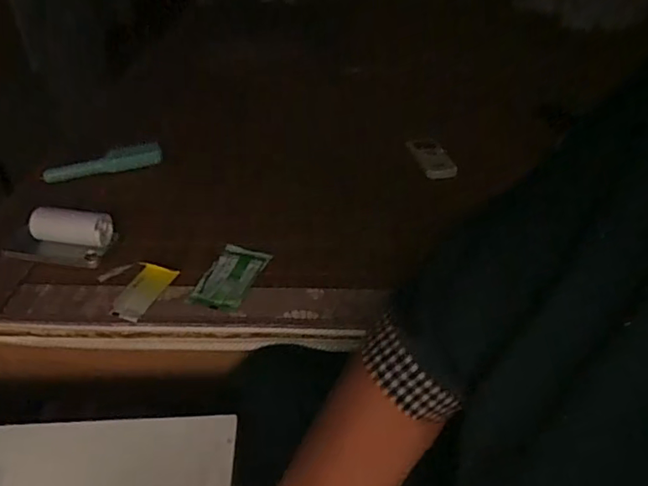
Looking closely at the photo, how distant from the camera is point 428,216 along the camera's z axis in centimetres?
88.6

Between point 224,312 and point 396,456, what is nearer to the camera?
point 396,456

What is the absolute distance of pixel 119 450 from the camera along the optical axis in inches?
18.80

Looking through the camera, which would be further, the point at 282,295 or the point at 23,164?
the point at 23,164

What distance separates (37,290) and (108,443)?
9.68 inches

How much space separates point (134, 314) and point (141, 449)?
18.0 centimetres

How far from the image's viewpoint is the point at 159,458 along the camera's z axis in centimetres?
46.9

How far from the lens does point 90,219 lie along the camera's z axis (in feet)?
2.267

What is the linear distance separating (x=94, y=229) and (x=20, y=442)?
0.289m

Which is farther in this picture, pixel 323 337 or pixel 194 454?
pixel 323 337

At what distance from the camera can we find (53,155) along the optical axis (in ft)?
2.872

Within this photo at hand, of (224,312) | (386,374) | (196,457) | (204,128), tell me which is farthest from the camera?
(204,128)

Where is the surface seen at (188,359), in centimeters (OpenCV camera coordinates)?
(-16.8, 14.4, 64.7)

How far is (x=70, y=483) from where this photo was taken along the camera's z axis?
17.91 inches

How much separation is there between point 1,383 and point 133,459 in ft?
1.215

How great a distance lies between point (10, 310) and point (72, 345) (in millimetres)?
81

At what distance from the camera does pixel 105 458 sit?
47.3 cm

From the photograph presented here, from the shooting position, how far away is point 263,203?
0.998 m

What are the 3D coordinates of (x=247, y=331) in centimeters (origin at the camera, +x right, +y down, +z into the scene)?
(-8.9, 10.3, 61.0)

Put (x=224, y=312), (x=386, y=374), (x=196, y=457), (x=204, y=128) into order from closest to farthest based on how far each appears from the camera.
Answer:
1. (x=386, y=374)
2. (x=196, y=457)
3. (x=224, y=312)
4. (x=204, y=128)

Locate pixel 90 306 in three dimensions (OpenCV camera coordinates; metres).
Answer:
(-0.273, 0.074, 0.610)

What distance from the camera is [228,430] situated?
496 mm
